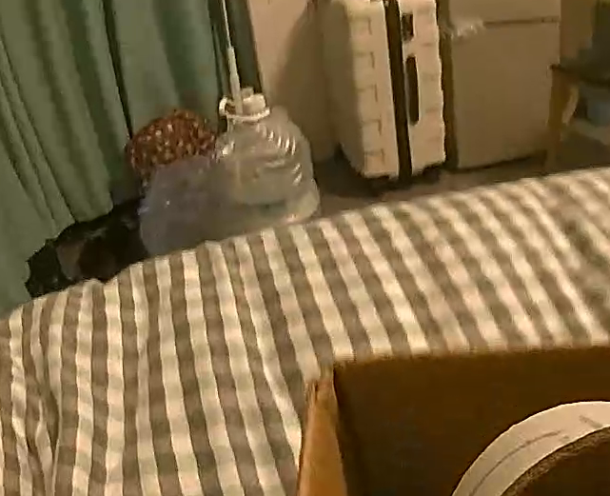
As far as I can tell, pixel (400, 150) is one hundred seventy-six centimetres from the camera.
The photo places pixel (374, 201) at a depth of one hundred seventy-eight centimetres.
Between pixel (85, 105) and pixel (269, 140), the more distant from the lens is pixel (85, 105).
